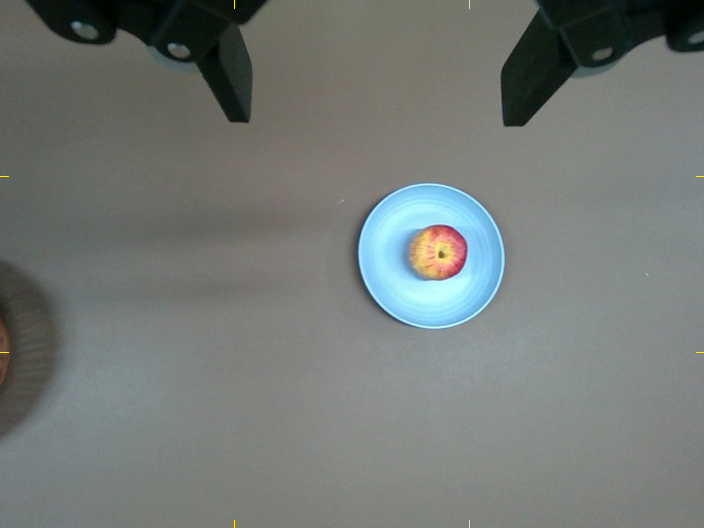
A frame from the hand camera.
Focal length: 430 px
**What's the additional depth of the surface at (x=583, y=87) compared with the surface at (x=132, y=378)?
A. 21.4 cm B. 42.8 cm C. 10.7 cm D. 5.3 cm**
C. 10.7 cm

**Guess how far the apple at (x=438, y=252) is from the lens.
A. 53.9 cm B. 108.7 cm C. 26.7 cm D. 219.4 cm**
A. 53.9 cm

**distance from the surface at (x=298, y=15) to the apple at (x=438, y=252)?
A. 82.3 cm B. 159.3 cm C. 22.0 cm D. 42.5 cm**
D. 42.5 cm

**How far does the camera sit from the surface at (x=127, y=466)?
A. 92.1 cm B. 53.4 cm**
B. 53.4 cm

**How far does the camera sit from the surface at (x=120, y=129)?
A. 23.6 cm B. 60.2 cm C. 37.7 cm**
B. 60.2 cm

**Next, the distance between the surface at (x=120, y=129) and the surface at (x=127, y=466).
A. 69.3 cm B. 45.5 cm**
B. 45.5 cm

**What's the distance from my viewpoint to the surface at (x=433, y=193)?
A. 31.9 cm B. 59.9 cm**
B. 59.9 cm

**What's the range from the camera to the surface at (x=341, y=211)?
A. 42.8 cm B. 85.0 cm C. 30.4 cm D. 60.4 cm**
D. 60.4 cm

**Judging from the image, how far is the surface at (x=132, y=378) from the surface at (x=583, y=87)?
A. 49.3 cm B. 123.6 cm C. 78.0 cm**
C. 78.0 cm

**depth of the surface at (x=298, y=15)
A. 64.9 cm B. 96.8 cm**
A. 64.9 cm

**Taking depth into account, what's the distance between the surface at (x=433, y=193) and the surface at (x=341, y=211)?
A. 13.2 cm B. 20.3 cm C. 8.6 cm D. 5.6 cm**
A. 13.2 cm

